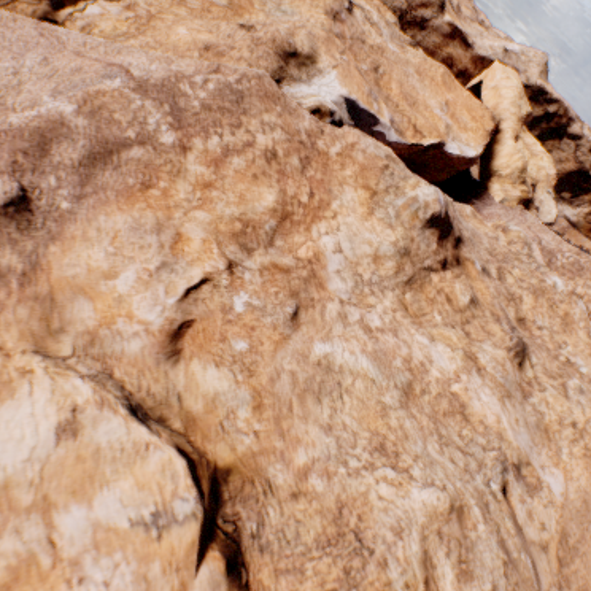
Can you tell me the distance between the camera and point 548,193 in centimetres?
4950

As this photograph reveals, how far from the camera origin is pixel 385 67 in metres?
40.0

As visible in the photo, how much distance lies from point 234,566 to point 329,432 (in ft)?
16.9

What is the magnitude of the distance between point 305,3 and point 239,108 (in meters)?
17.7

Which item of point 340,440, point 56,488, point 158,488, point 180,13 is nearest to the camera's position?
point 56,488

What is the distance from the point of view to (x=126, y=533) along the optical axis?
44.1 feet

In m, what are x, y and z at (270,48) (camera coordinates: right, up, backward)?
(-1.29, 13.96, -27.64)

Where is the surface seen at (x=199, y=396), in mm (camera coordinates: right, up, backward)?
(-2891, -3064, -17037)

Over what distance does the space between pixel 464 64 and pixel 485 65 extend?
2.64m

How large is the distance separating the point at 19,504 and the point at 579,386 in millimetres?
24853

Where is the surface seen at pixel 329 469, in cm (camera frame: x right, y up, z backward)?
(122, -546, -1695)

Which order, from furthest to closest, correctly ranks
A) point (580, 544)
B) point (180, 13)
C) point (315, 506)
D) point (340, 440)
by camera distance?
1. point (180, 13)
2. point (580, 544)
3. point (340, 440)
4. point (315, 506)

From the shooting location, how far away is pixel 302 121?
25577 millimetres

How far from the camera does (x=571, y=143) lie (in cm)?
5919

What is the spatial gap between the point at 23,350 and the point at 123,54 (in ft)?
46.7

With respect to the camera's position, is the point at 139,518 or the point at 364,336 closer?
the point at 139,518

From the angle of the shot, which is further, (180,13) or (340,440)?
(180,13)

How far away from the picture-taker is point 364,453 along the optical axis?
17.8 m

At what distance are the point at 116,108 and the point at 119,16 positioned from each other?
11.2 m

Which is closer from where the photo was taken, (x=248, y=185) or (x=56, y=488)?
(x=56, y=488)

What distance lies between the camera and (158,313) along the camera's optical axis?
17.9 metres

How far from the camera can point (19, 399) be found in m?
13.9

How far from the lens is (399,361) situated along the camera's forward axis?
2194 cm
